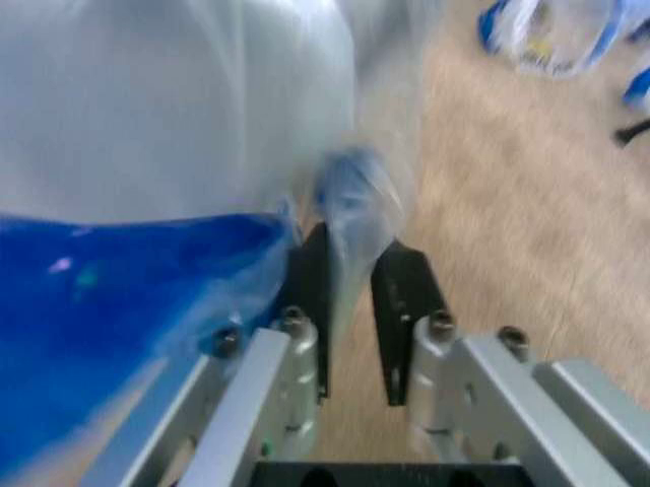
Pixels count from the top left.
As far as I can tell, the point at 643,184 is 68.0cm from the camera.
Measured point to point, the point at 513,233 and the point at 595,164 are 28.1cm apart.
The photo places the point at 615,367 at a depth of 50.1cm.
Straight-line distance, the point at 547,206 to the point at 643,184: 25.4cm.
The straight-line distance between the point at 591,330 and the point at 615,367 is 4.9cm.
